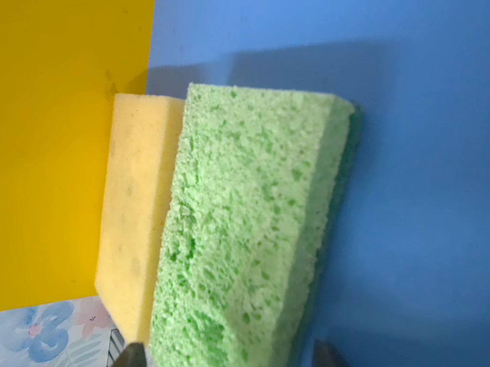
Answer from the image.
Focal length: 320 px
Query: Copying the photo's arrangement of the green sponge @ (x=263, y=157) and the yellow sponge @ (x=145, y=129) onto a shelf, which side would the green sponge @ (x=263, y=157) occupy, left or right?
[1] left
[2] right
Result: [2]
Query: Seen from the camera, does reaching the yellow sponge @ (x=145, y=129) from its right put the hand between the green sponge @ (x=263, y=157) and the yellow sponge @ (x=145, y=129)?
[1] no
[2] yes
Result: [2]
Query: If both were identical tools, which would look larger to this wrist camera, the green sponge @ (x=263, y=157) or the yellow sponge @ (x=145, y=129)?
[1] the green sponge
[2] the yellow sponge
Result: [1]
